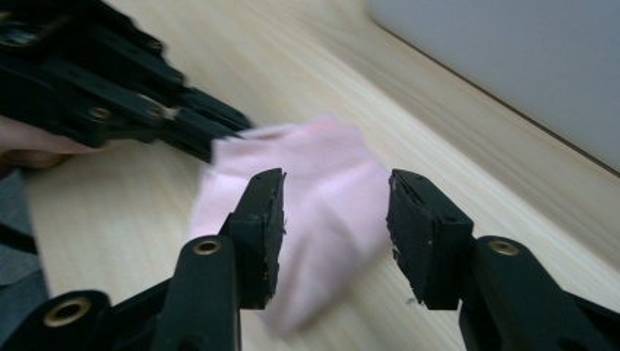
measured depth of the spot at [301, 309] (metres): 0.14
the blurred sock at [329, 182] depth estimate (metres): 0.15
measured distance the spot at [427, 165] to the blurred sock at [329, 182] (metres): 0.06
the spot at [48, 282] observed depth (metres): 0.16
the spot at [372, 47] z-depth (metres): 0.22
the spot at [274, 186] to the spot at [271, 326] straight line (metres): 0.08
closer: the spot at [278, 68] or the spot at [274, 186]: spot at [274, 186]
